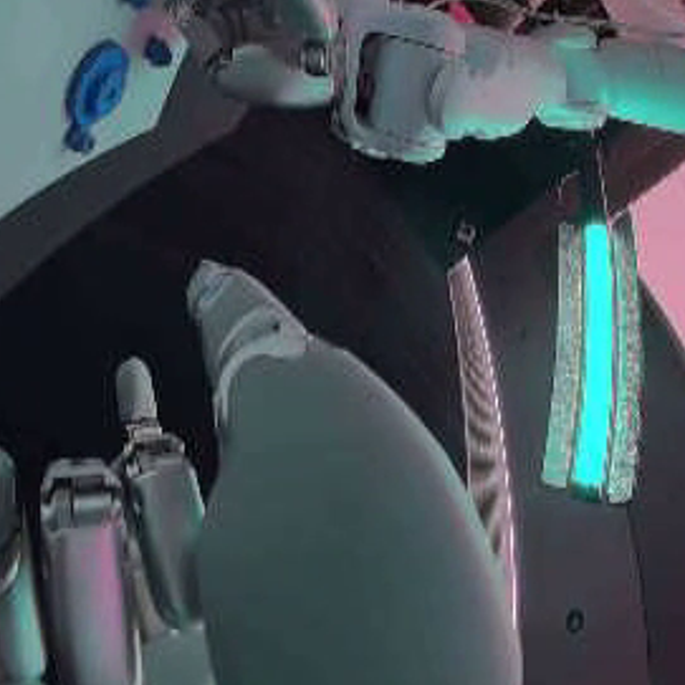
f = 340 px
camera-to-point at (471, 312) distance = 8.2 ft
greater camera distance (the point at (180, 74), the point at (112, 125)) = The point at (180, 74)
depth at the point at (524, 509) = 4.8 ft
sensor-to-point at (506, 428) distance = 5.8 ft
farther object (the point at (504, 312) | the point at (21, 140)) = The point at (504, 312)
